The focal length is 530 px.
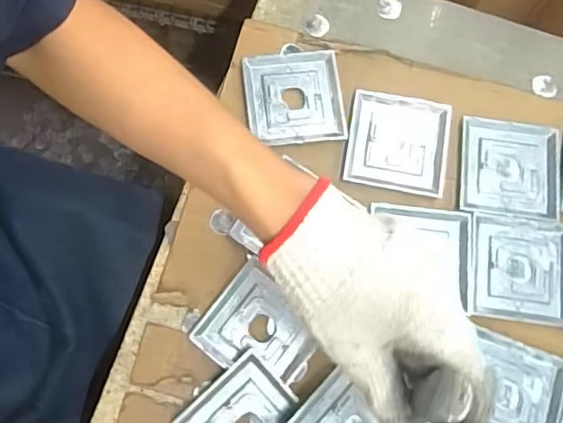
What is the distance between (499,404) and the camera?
47.2cm

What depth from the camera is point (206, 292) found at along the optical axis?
461 millimetres

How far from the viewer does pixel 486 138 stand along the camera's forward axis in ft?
1.68

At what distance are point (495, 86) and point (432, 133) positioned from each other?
84mm

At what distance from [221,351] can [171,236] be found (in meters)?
0.11

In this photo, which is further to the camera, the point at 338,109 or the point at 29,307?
the point at 338,109

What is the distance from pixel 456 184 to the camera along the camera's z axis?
50.2 centimetres

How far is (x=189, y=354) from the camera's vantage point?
45.1 centimetres

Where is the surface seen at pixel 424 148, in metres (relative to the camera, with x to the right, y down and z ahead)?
(0.133, -0.060, 0.504)

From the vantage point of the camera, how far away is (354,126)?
0.50 meters

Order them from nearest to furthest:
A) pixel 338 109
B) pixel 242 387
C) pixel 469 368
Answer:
1. pixel 469 368
2. pixel 242 387
3. pixel 338 109

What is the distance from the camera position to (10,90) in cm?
111.9

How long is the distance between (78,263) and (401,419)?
303 mm

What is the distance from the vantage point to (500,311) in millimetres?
486

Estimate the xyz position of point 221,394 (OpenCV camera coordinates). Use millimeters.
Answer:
(-50, 149, 439)

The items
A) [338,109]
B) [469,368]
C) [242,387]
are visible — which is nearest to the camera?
[469,368]

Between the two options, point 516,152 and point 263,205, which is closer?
point 263,205

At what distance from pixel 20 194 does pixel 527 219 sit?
17.94 inches

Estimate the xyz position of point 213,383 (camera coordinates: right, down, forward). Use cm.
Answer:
(-5.7, 14.1, 44.3)

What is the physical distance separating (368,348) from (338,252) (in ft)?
0.18

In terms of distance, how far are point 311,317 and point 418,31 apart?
34.9 centimetres

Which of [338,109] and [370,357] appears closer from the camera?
[370,357]

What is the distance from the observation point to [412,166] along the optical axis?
1.647 feet
